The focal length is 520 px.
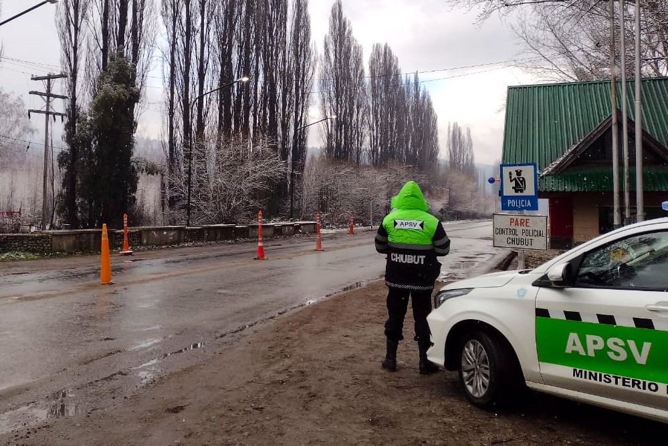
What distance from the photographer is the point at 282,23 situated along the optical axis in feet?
126

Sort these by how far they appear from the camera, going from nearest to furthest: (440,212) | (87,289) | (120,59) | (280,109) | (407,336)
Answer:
(407,336), (87,289), (120,59), (280,109), (440,212)

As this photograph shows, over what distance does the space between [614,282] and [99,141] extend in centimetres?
2376

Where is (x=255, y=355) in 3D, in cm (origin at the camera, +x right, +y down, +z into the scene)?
(-90, 152, 590)

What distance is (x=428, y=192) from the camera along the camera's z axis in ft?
234

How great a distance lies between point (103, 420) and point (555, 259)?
3.72 metres

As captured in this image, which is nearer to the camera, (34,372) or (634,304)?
(634,304)

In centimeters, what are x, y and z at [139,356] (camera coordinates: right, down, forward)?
(-221, 152, 586)

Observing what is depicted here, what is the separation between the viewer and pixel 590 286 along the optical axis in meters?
3.69

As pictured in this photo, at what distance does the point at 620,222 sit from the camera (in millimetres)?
16922

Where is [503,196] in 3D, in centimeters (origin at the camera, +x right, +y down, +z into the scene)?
(277, -43, 843)

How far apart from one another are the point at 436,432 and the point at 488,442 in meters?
0.37

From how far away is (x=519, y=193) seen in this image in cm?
828

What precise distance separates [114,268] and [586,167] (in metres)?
16.5

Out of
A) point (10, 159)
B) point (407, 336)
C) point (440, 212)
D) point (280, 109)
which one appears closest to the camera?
point (407, 336)

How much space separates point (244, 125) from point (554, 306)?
105 feet

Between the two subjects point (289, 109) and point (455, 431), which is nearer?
point (455, 431)

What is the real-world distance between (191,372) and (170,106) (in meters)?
27.9

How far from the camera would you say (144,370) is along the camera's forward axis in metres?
5.35

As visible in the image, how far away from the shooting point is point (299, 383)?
4887mm

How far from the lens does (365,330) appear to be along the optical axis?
23.5 feet

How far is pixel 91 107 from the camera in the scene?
2411cm

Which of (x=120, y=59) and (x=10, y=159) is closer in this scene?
(x=120, y=59)
